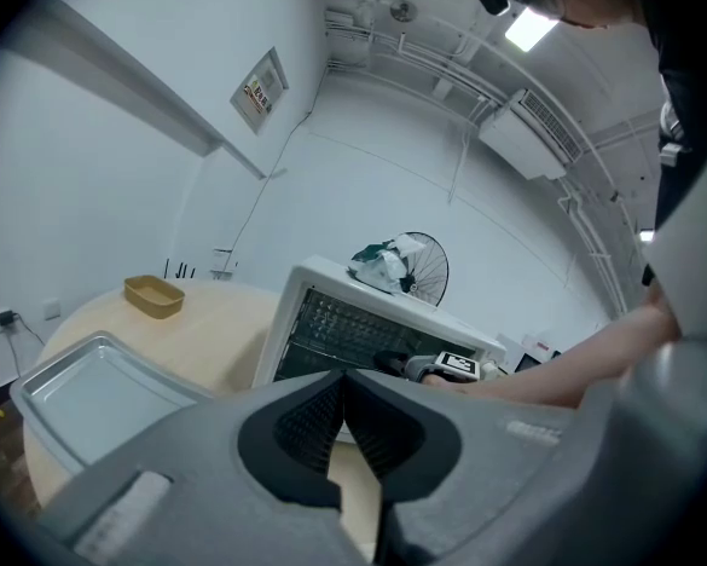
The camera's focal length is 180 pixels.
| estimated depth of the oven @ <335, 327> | 1.7 ft |
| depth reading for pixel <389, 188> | 5.5 ft |
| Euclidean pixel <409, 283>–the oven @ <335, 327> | 3.3 ft |
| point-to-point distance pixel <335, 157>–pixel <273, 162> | 2.0 ft |
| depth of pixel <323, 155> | 5.2 ft |
